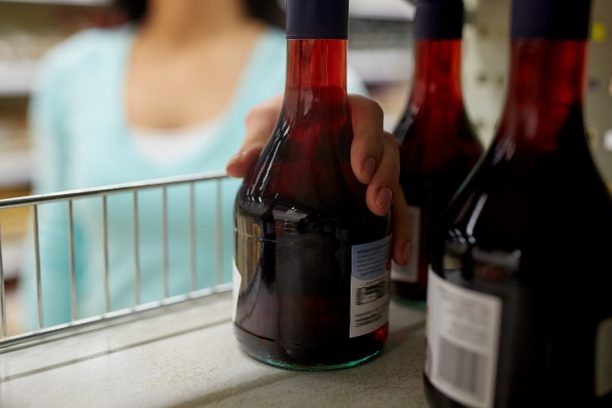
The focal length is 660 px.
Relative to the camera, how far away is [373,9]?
251cm

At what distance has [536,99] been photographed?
0.34 m

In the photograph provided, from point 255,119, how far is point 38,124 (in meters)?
0.91

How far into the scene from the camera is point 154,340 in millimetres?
475

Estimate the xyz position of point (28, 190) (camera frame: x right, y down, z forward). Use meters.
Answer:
(-0.91, -0.04, 2.10)

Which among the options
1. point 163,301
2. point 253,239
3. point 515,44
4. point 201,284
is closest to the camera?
point 515,44

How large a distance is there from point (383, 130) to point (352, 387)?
173 mm

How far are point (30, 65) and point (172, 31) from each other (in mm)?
836

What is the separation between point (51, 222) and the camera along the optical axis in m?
1.13

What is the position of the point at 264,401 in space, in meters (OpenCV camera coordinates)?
(-0.02, 0.12, 0.39)

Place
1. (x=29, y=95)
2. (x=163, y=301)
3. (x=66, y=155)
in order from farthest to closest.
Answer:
(x=29, y=95)
(x=66, y=155)
(x=163, y=301)

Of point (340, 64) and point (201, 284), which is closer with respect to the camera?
point (340, 64)

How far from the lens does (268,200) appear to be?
0.41 m

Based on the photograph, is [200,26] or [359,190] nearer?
[359,190]

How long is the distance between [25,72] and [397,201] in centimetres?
176

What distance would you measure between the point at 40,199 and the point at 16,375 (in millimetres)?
114

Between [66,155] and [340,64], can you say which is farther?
[66,155]

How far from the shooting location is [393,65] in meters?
2.50

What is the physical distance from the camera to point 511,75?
0.35 m

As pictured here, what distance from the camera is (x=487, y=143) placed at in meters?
0.64

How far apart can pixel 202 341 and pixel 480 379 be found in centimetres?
21

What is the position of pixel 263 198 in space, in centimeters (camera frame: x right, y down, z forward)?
(-3, 0, 41)

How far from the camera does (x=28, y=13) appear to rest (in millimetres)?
2221
